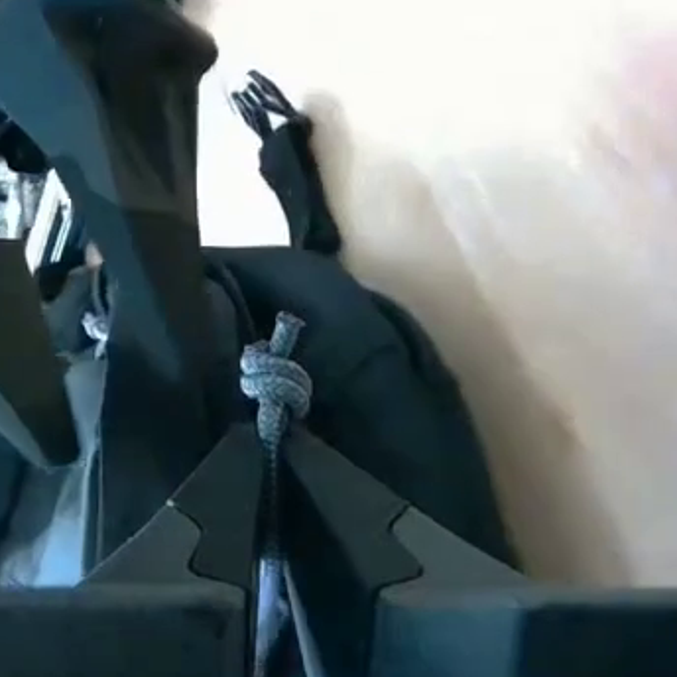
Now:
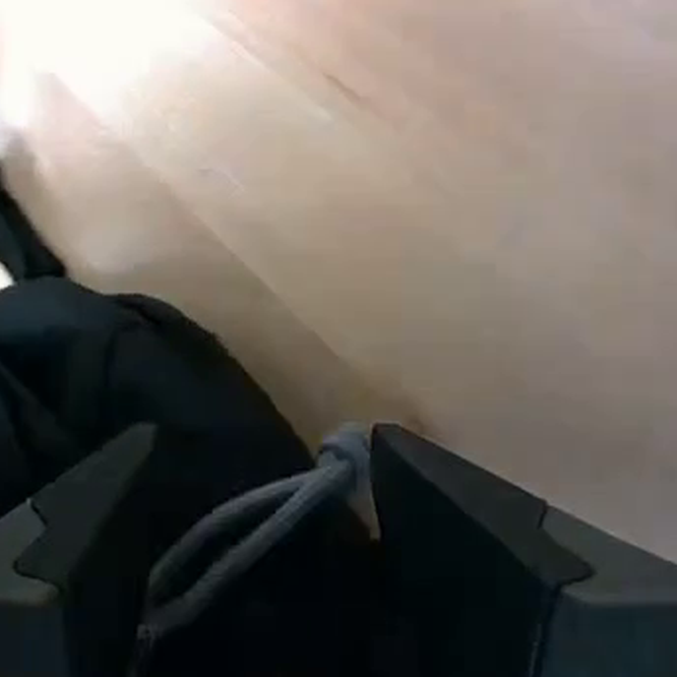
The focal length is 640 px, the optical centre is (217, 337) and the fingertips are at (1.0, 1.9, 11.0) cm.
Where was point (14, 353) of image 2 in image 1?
[268, 310]
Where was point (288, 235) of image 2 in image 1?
[523, 267]
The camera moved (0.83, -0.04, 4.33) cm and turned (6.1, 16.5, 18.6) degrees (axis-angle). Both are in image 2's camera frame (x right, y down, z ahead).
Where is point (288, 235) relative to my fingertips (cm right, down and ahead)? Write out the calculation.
In image 1: (523, 267)
Lens distortion: too large to triangulate
Depth ≈ 15.1 cm
Right of the camera = (x - centre x) * depth / focal length = (288 - 217) * 15.1 / 640 = 1.7 cm
Down from the camera = (y - centre y) * depth / focal length = (235 - 337) * 15.1 / 640 = -2.4 cm
Offset = (right, down, depth) - fingertips = (1.7, -2.4, 15.1) - (1.0, 1.9, 11.0) = (0.7, -4.3, 4.1) cm
Between the fingers? no
